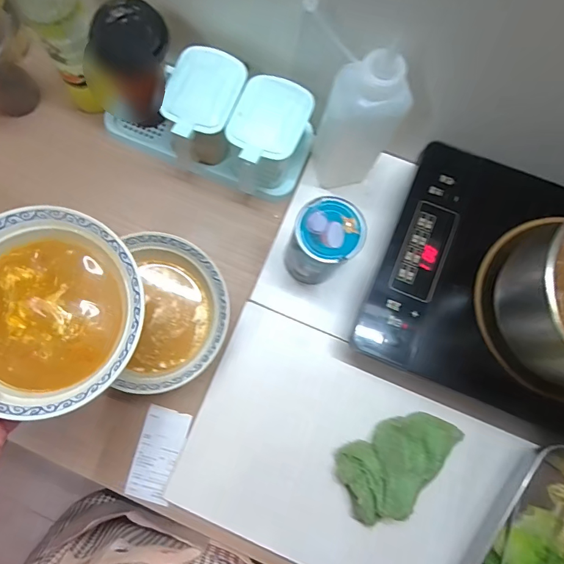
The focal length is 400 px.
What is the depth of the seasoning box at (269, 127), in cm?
51.8
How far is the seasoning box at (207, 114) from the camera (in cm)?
51.5
